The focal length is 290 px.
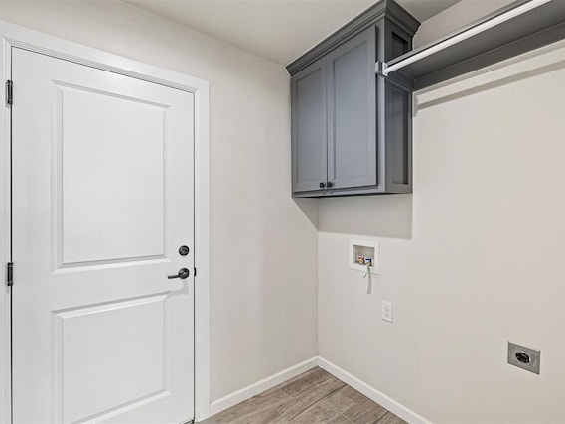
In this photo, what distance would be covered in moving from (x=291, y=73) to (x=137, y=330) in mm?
1985

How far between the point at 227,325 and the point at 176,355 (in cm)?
35

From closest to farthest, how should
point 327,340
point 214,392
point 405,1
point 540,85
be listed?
point 540,85 → point 405,1 → point 214,392 → point 327,340

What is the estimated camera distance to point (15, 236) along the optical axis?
4.33ft

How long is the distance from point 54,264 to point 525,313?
220 cm

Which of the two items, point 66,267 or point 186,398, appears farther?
point 186,398

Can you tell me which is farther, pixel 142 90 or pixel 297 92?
pixel 297 92

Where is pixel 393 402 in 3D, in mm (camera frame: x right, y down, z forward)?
(704, 1208, 1852)

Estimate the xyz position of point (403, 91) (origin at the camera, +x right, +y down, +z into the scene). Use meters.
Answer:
(0.69, -0.69, 1.68)

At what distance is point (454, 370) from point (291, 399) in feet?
3.48

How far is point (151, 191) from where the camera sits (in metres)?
1.66

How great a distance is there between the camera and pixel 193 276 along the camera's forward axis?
5.91 feet

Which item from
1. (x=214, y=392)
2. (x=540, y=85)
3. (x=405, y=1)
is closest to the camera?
(x=540, y=85)

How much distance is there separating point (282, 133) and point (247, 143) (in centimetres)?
32

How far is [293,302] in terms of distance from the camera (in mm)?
2290

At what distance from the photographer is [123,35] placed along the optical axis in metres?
1.57

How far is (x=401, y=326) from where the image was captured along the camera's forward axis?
71.4 inches

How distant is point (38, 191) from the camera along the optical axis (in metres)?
1.37

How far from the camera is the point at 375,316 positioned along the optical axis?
6.46 ft

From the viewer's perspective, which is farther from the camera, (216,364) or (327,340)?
(327,340)

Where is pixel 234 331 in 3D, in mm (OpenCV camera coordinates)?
(-320, 800, 1979)

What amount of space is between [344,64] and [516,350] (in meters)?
1.74

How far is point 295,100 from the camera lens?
2190 mm
